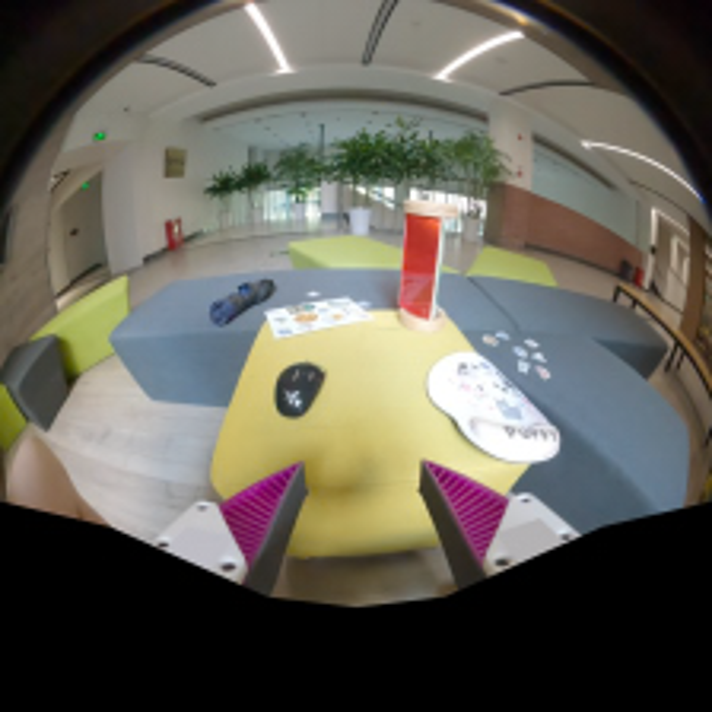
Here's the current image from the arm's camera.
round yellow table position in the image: (x=367, y=430)
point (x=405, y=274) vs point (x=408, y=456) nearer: point (x=408, y=456)
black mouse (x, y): (x=300, y=389)
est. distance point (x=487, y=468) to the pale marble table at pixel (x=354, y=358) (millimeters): not in this picture
